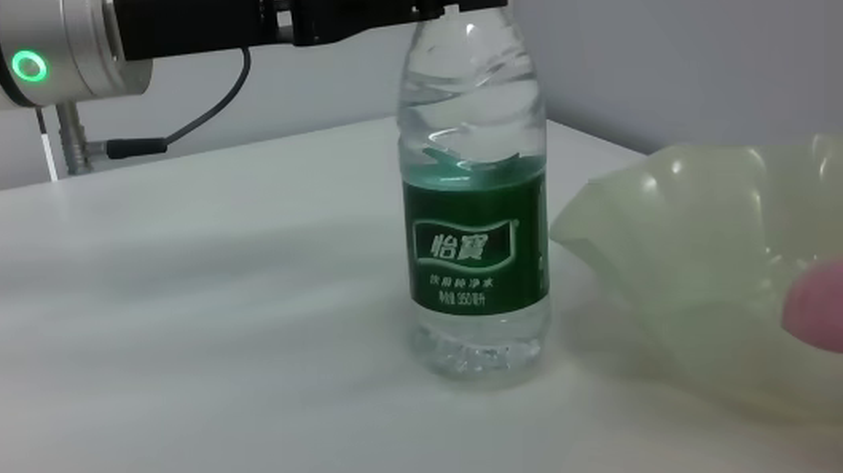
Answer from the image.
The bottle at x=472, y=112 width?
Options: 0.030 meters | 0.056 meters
0.056 meters
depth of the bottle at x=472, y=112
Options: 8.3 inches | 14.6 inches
14.6 inches
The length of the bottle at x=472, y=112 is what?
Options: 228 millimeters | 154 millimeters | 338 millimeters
154 millimeters
